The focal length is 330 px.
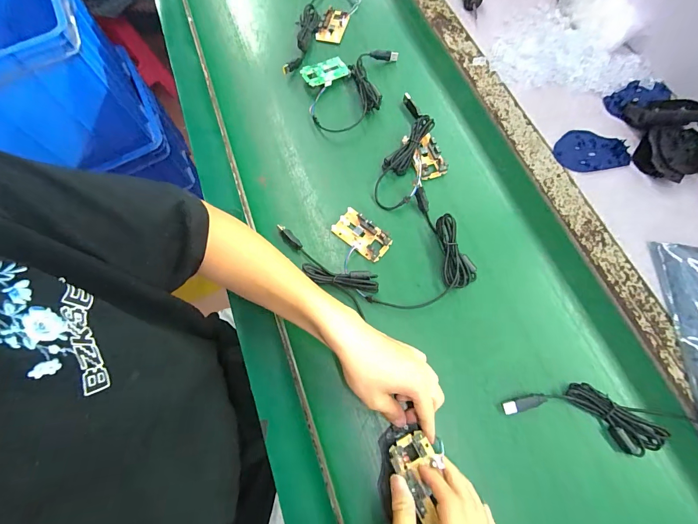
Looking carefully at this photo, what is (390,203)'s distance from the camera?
48.1 centimetres

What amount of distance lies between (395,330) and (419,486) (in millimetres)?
163

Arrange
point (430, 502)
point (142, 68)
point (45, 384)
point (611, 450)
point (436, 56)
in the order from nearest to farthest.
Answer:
point (45, 384)
point (430, 502)
point (611, 450)
point (436, 56)
point (142, 68)

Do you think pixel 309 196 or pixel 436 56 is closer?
pixel 309 196

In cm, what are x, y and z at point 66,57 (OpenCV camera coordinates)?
(-62.3, -45.0, 73.1)

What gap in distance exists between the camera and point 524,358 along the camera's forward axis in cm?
41.0

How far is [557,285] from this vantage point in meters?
0.44

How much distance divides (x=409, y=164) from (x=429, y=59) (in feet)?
0.78

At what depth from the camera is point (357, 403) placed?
0.39m

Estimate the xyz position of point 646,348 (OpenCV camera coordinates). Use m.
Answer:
(0.365, 0.106, 0.407)

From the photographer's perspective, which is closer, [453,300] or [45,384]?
[45,384]

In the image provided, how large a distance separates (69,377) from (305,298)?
194 mm

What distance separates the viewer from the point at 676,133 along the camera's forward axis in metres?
0.51

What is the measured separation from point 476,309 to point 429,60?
448 millimetres

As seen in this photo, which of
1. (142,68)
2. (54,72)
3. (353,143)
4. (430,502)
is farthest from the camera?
(142,68)

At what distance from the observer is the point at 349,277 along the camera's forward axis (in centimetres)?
42.5

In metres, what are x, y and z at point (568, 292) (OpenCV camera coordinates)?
(0.286, 0.040, 0.433)

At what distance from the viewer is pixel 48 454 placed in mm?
185

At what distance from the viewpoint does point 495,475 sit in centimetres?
36.7

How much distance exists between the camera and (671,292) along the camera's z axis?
1.425ft

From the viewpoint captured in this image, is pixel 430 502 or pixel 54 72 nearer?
pixel 430 502

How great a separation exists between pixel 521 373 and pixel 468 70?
494 mm

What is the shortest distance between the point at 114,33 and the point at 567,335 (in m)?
1.99
